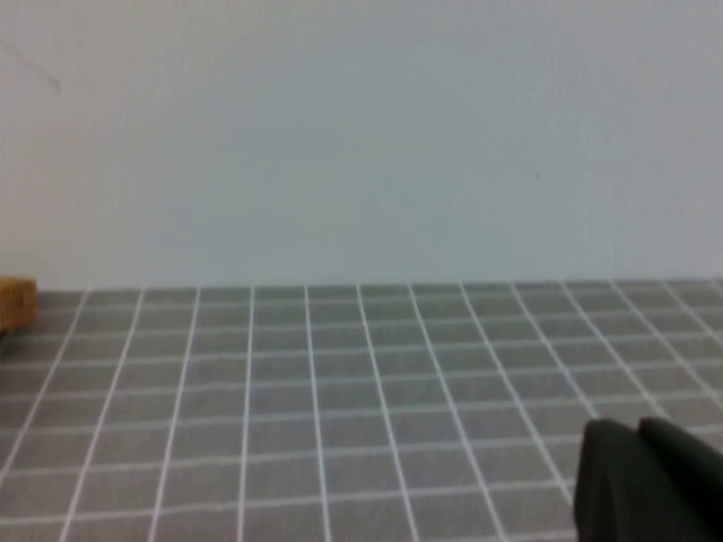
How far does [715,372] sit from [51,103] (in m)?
0.470

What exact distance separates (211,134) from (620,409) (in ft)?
1.041

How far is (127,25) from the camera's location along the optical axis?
0.428 metres

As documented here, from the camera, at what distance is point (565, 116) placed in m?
0.480

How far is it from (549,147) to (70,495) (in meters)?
0.376

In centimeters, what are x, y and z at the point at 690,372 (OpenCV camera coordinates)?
(21.9, 5.7, 45.8)

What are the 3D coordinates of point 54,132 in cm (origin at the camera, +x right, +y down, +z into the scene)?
(-20.1, -10.1, 45.6)

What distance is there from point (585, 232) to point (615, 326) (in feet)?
0.258

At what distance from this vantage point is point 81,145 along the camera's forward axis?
0.462m

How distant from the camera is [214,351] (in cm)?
46.3

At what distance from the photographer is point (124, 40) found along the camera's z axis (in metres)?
0.431

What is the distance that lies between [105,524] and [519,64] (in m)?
0.370

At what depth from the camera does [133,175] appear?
1.560ft

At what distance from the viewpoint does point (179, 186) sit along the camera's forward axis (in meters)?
0.483

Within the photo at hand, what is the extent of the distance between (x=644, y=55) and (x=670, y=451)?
427 mm

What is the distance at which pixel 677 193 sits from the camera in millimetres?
520

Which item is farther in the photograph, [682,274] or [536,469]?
[682,274]

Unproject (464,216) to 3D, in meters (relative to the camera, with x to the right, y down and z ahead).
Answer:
(0.079, -0.052, 0.514)

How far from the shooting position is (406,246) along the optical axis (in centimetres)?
52.5
